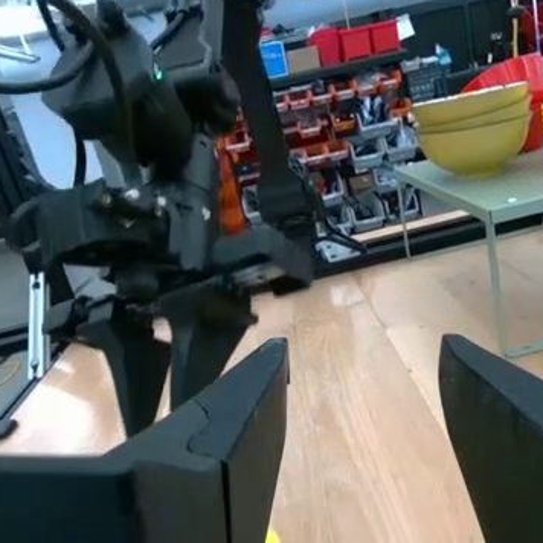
What lateral correction lines the TCP up with the plain yellow bowl @ column 473, row 151?
=> Should be 14.6 cm right.
How much do I need to move up or down, in my own frame, to center the gripper on the yellow mini bowl @ column 517, row 109?
=> Nudge it 3.6 cm up.
Teleop check — nudging the hand 20 cm forward, would it still be short of the yellow mini bowl @ column 517, row 109? (Y/N)
=> Y
I need to line up with the yellow mini bowl @ column 517, row 109. How far sideways?
=> 18.2 cm right.
